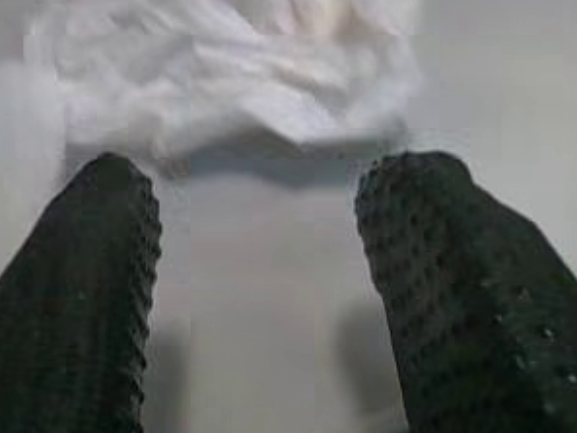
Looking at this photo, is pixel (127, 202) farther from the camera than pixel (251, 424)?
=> no
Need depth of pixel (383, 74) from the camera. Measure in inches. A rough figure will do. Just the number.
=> 7
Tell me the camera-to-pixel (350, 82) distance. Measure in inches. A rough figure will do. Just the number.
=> 7
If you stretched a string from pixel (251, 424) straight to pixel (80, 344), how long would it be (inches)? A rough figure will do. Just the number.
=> 3
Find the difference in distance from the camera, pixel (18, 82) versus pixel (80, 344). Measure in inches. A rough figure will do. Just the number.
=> 4
